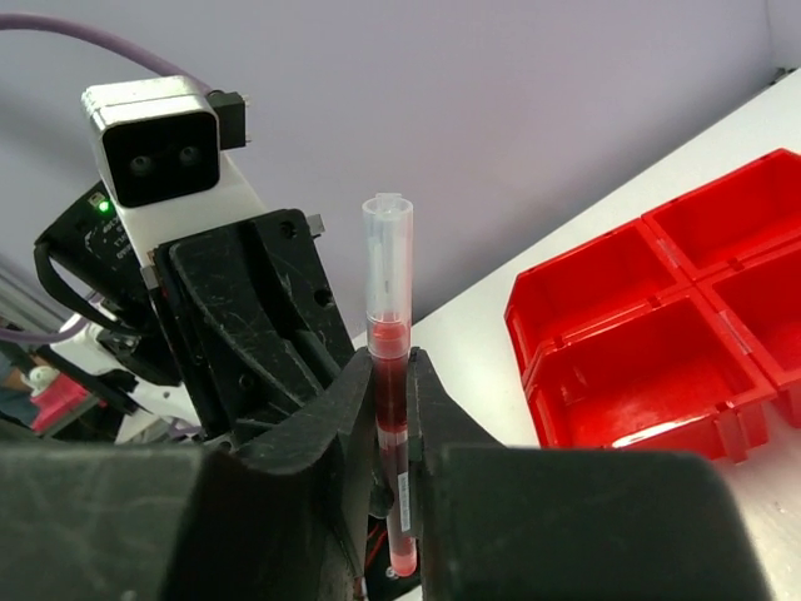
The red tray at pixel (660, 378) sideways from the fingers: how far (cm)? 23.7 centimeters to the right
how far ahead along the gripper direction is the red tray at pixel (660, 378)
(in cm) 15.5 centimeters
